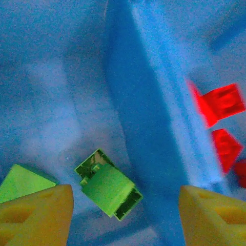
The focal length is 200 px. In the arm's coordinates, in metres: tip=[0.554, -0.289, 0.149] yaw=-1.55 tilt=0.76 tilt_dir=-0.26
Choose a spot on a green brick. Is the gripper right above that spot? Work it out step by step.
Green brick: pixel (108, 188)
Where the gripper would land: (103, 186)
Error right in the picture ~ 0.004 m
Error up in the picture ~ -0.001 m
Picture right, in the arm's axes = (cos(yaw), sin(yaw)) = (cos(-1.55), sin(-1.55)) = (0.021, -1.000)
Picture up, in the arm's axes = (-sin(yaw), cos(yaw)) = (1.000, 0.021)
Move = error right * picture right + error up * picture up = 0.004 * (0.021, -1.000) + (-0.001) * (1.000, 0.021) = (-0.001, -0.004) m
Target = tip + move = (0.554, -0.289) + (-0.001, -0.004) = (0.553, -0.293) m
Length of the move = sqrt((-0.001)**2 + (-0.004)**2) = 0.004 m
Lined up (within 0.02 m)? 0.004 < 0.02, so yes
